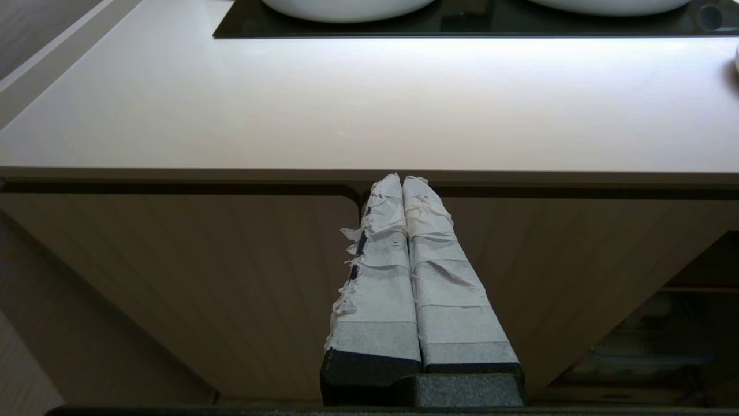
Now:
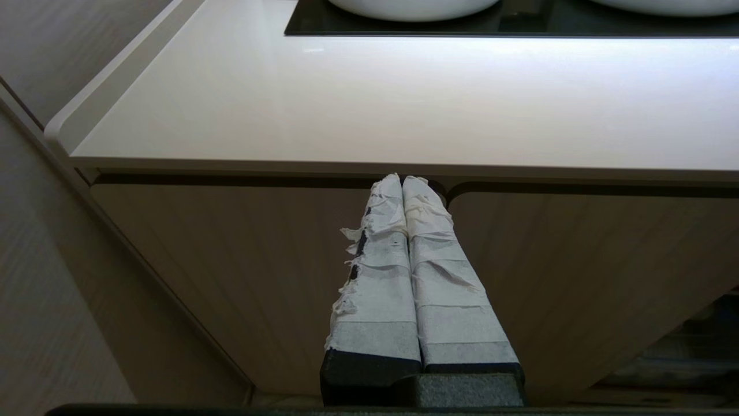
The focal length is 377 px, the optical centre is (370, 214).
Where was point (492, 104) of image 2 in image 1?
[417, 106]
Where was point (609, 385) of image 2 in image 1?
[572, 383]
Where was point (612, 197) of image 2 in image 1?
[534, 200]
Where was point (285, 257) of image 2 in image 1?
[219, 263]
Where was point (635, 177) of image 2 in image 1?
[553, 180]
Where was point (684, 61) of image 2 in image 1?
[614, 62]
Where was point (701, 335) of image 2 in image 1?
[658, 332]
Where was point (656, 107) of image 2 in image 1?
[580, 108]
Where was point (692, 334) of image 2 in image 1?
[650, 331]
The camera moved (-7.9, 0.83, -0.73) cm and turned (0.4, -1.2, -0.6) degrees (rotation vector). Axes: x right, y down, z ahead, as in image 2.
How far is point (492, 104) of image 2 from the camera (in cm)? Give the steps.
Match in image 1: (417, 106)
Lens distortion: small
Corrected for the turn = (417, 106) rotated by (-0.4, 1.2, 0.6) degrees = (426, 109)
Shift in x = 426 - 492 = -66 px
Pixels from centre = 426 - 370 = 56 px
Depth = (focal length × move right - pixels from centre × move ahead) / shift = (377 × (-7.9) - 56 × (-0.73)) / (-66) = (-2978.3 - (-40.88)) / (-66) = -2937.42 / (-66) = 44.5 cm
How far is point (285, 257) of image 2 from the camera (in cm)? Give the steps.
Match in image 1: (219, 263)
Lens distortion: small
Corrected for the turn = (219, 263) rotated by (-0.4, 1.2, 0.6) degrees = (227, 264)
Shift in x = 227 - 285 = -58 px
Pixels from centre = 227 - 370 = -143 px
Depth = (focal length × move right - pixels from centre × move ahead) / shift = (377 × (-7.9) - (-143) × (-0.73)) / (-58) = (-2978.3 - 104.39) / (-58) = -3082.69 / (-58) = 53.1 cm
